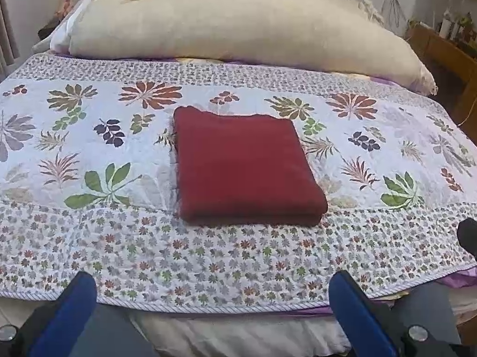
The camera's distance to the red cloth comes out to 0.45m.
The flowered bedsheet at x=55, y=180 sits 0.43m from the camera.
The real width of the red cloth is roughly 0.22m.
